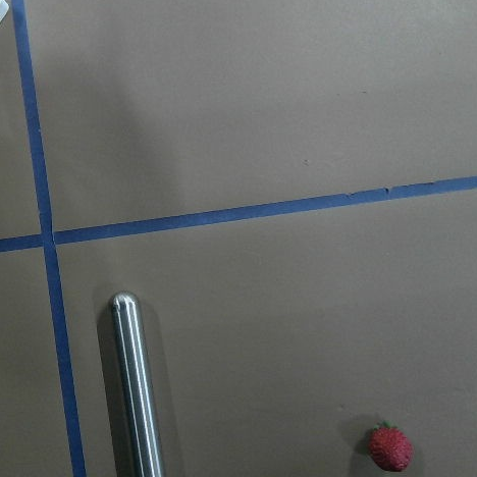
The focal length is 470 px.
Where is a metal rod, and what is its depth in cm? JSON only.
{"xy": [125, 306], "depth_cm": 34.5}
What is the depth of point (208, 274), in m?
0.364
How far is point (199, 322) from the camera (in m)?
0.363
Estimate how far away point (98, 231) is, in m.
0.363
